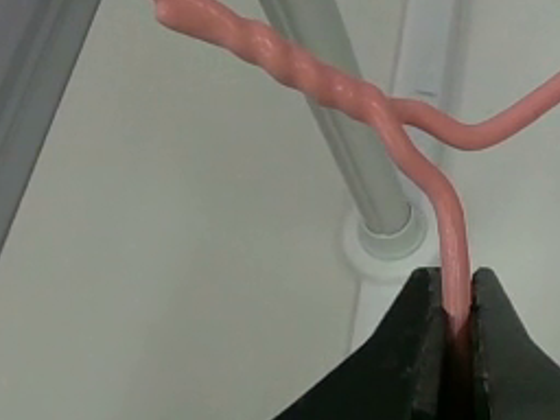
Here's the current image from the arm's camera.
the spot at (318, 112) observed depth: 33.5 cm
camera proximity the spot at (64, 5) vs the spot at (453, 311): the spot at (453, 311)
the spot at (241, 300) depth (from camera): 48.5 cm
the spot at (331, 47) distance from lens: 29.8 cm
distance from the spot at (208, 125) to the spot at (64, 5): 19.3 cm
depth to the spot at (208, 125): 55.0 cm
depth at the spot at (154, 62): 59.1 cm
